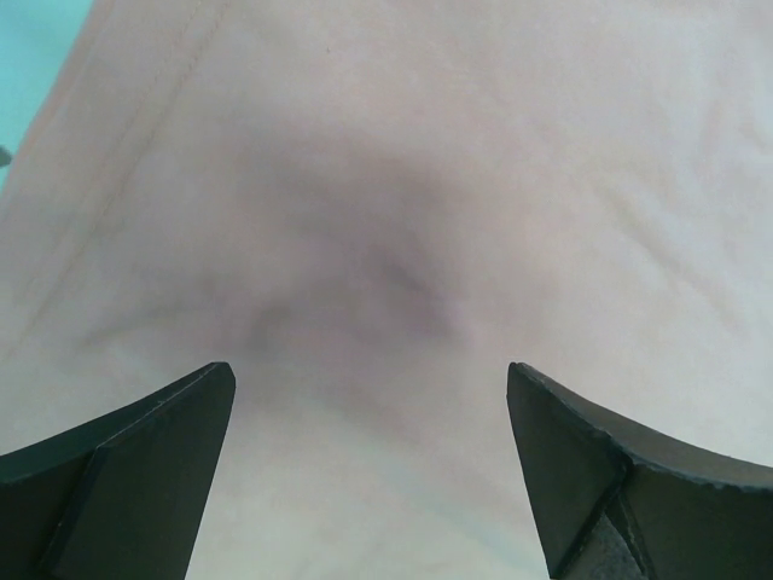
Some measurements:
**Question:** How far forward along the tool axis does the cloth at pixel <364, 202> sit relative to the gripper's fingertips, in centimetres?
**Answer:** 4.9 cm.

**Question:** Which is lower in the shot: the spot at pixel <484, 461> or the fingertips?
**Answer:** The spot at pixel <484, 461>.

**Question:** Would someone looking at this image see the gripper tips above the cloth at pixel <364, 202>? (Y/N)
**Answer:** N.

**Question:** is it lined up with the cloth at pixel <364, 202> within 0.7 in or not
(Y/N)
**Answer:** N

